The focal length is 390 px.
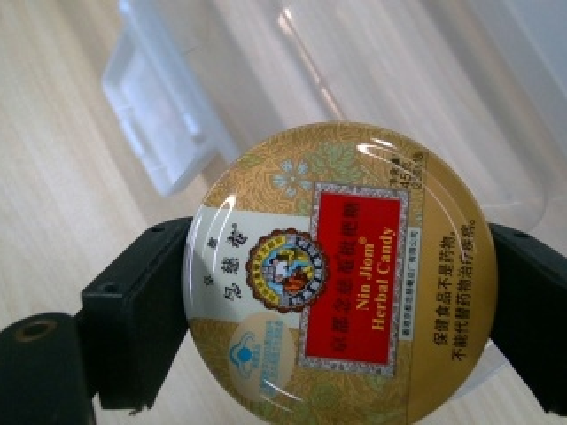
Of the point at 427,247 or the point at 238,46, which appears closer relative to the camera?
the point at 427,247

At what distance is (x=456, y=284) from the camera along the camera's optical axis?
0.079 metres

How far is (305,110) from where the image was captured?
252 mm

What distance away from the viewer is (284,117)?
250mm

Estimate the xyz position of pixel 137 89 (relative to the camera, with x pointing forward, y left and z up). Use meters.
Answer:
(0.188, 0.071, 0.060)

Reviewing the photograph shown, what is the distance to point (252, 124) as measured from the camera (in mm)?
248

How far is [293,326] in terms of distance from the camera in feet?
0.265

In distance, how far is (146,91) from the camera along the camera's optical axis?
0.186m

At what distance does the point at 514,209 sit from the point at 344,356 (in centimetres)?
22.7

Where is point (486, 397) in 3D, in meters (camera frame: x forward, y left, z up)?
(0.237, -0.128, -0.117)

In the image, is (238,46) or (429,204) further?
(238,46)

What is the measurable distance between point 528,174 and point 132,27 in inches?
10.03

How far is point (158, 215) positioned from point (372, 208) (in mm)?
184

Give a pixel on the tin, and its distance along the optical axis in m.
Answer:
(335, 273), 0.080 m

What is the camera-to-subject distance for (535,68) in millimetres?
267

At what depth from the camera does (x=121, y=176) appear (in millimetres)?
239

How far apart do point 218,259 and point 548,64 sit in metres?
0.298

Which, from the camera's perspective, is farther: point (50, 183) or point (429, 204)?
point (50, 183)
